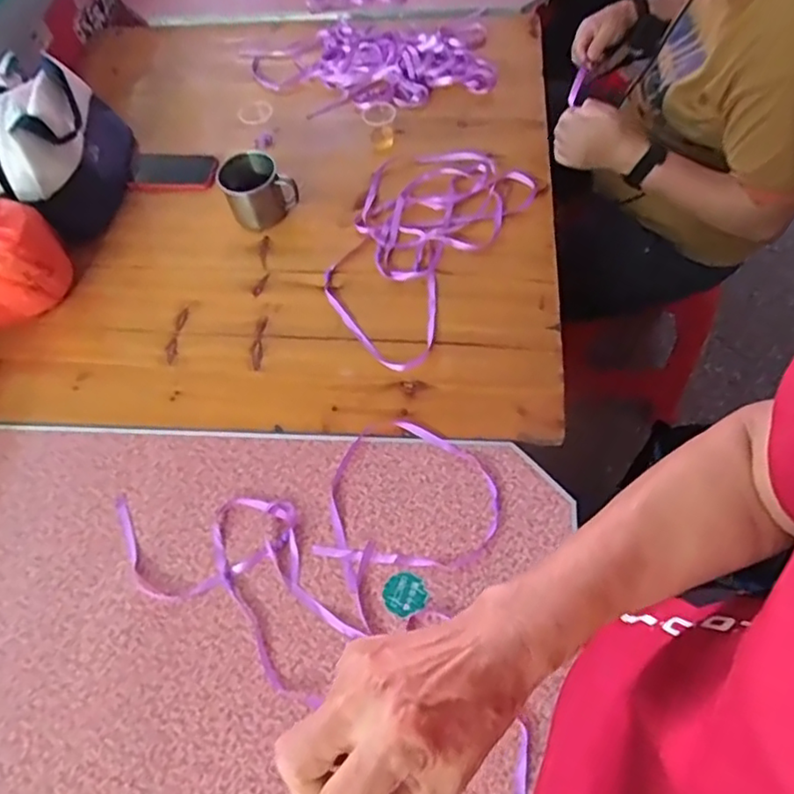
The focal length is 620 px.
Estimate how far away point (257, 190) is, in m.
0.86
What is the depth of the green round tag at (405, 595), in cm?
65.0
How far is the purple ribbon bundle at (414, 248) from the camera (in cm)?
87.4
